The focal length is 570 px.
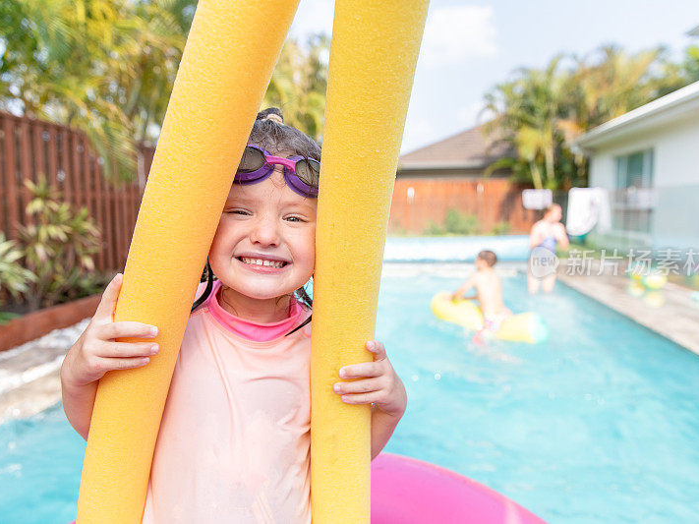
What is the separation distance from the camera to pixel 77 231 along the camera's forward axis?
24.1 ft

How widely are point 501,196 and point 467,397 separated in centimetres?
1639

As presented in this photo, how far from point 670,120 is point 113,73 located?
11324 mm

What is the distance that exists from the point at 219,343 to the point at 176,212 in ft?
1.46

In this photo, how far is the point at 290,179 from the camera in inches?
49.3

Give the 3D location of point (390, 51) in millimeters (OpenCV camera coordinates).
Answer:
(61, -312, 844)

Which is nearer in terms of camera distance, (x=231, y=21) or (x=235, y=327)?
(x=231, y=21)

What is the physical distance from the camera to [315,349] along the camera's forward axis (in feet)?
3.86

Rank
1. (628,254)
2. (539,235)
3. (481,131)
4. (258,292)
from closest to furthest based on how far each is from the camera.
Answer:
1. (258,292)
2. (539,235)
3. (628,254)
4. (481,131)

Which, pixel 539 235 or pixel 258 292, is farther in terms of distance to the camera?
pixel 539 235

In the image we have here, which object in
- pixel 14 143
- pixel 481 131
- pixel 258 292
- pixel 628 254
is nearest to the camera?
pixel 258 292

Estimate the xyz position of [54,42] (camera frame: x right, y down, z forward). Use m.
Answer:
(-3.42, -2.54, 6.62)

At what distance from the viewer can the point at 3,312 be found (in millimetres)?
6094

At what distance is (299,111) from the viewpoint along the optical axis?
19.2m

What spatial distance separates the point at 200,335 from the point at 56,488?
345cm

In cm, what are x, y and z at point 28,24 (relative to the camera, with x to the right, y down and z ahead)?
(-402, -298, 716)

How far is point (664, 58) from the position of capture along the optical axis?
20455 mm

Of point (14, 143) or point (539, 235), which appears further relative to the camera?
point (539, 235)

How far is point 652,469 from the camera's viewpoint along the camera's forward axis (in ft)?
14.4

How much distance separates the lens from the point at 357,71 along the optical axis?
86cm

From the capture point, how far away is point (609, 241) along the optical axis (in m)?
14.9

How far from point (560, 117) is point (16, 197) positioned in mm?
19217

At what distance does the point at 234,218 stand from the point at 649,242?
528 inches
